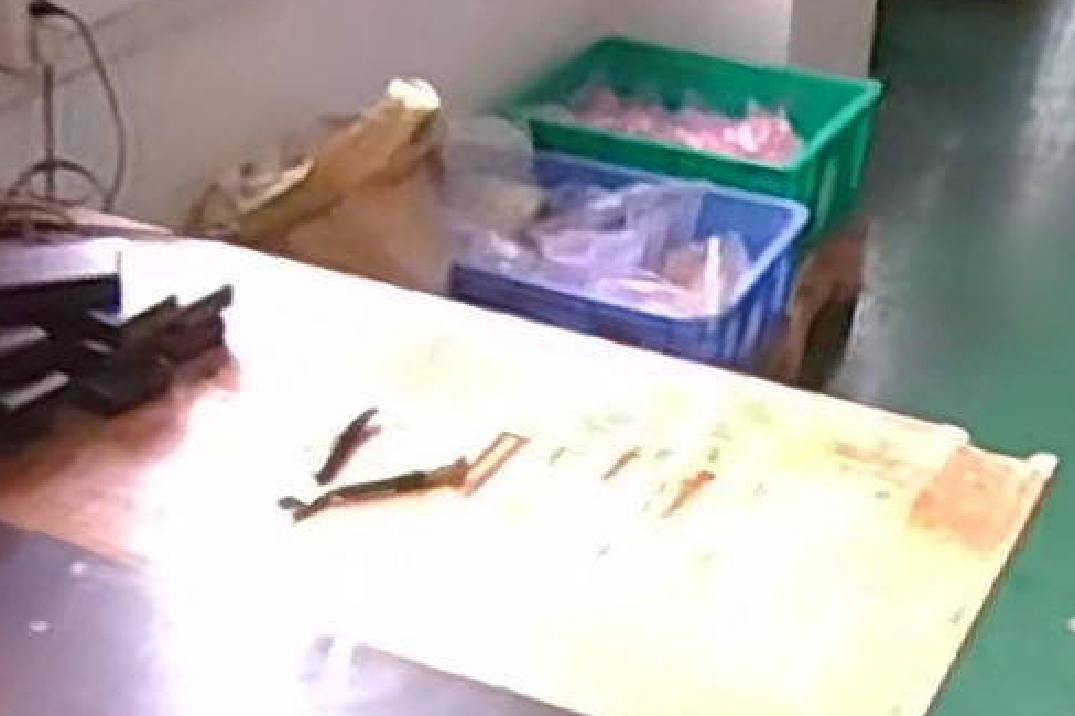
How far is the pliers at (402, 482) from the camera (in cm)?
128.8
